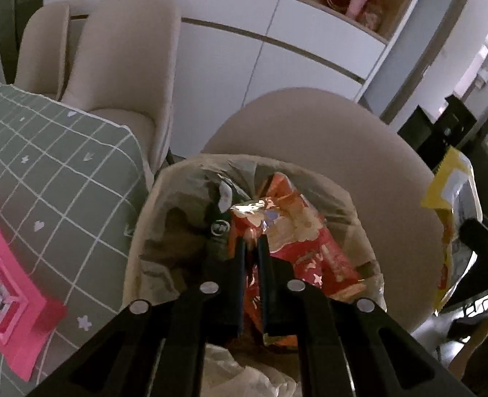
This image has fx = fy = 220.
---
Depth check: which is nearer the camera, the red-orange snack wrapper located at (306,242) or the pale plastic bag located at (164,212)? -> the red-orange snack wrapper
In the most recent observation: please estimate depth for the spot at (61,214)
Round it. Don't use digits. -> seven inches
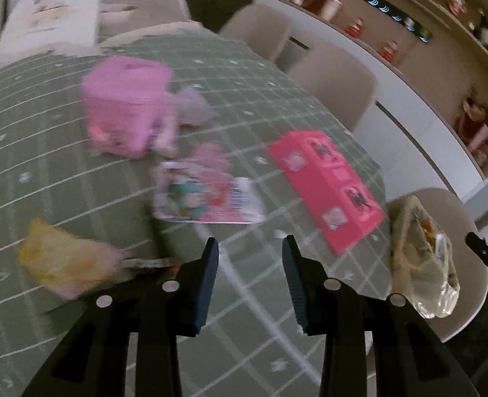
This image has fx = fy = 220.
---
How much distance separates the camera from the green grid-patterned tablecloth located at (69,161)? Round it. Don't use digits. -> eight inches
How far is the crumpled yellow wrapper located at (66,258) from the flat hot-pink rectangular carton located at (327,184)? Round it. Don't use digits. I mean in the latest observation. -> twelve inches
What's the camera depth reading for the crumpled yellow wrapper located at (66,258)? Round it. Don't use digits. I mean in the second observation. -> five inches
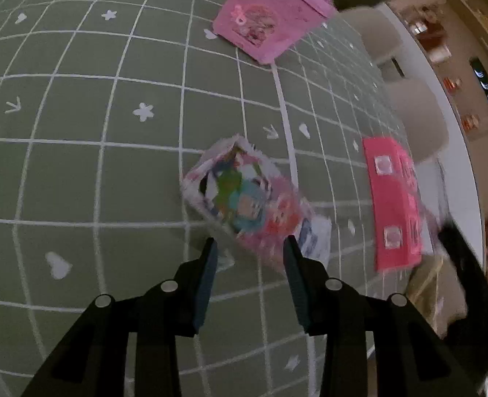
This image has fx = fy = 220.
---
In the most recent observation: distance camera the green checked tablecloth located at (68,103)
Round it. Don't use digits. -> four inches
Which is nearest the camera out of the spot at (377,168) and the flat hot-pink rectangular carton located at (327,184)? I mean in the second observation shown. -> the flat hot-pink rectangular carton located at (327,184)
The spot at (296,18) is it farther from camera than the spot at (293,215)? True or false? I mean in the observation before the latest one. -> true
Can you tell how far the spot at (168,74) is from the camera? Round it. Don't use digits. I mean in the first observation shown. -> twenty-three inches
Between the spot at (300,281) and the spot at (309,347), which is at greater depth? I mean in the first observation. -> the spot at (300,281)
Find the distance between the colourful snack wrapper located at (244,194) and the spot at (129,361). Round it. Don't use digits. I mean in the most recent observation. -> five inches
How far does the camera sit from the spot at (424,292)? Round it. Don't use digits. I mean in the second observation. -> nine inches
